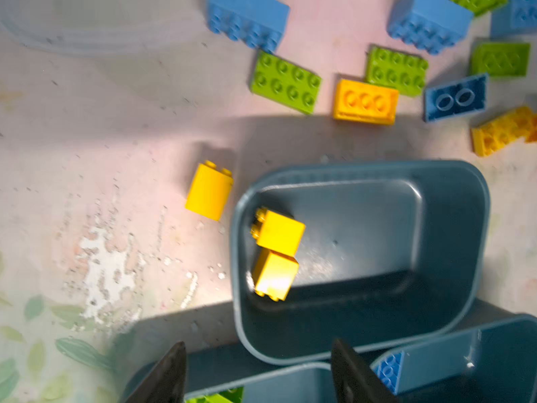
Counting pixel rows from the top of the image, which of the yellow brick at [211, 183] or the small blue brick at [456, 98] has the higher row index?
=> The yellow brick.
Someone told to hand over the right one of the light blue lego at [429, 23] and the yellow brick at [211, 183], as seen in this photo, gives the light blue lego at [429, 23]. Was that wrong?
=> No.
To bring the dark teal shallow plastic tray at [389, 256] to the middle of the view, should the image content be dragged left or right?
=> Left.
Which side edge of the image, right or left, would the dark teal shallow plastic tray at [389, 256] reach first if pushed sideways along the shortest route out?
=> Right.
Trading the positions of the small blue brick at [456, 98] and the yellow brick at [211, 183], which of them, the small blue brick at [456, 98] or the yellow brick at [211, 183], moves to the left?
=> The small blue brick.
